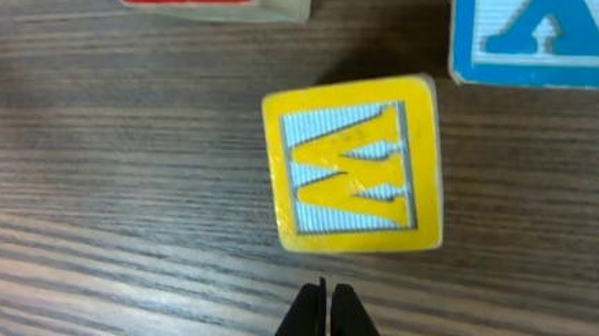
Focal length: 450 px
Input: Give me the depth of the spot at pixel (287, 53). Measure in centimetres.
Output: About 10.7 cm.
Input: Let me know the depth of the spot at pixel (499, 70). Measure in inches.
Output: It's roughly 2.6 in from the lens.
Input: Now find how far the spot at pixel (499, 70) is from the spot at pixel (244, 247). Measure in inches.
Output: I get 3.2 in.
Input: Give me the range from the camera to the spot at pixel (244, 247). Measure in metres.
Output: It's about 0.123 m away.
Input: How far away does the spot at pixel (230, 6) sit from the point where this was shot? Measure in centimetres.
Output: 7.8 cm.
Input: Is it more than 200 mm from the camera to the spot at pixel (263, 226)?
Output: No
